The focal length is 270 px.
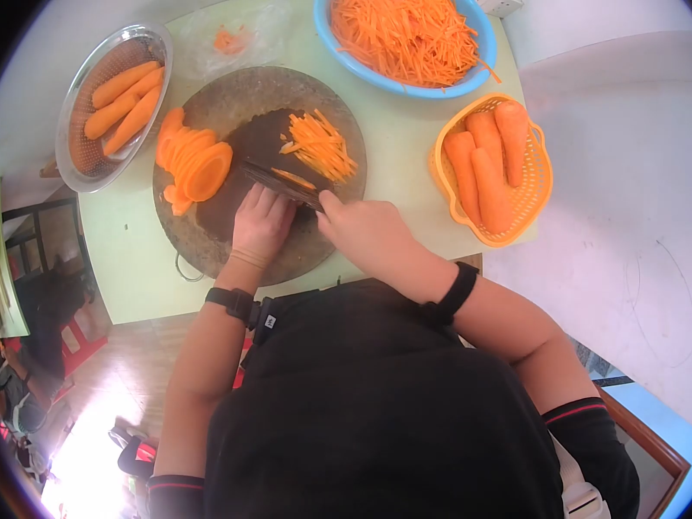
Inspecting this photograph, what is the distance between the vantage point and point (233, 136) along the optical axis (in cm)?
33.8

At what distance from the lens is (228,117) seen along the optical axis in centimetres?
32.8

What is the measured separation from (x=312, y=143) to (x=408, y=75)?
0.584 ft

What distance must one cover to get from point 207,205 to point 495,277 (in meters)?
1.22

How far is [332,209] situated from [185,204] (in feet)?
0.77

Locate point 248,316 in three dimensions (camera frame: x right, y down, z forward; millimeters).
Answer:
(-130, 75, 330)

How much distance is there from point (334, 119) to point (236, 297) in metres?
0.28

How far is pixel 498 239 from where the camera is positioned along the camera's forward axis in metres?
0.40

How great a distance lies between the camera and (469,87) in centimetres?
29.9

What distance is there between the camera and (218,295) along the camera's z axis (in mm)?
319

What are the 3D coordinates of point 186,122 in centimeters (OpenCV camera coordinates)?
(-25.1, -20.8, 31.6)

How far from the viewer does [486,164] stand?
358mm

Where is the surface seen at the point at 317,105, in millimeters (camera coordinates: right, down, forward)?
(-45, -224, 342)

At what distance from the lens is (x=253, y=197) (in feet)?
1.04

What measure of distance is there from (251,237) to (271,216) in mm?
38

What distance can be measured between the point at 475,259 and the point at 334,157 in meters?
1.18

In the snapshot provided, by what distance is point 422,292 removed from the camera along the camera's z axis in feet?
0.87

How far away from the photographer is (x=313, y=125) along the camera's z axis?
342 millimetres
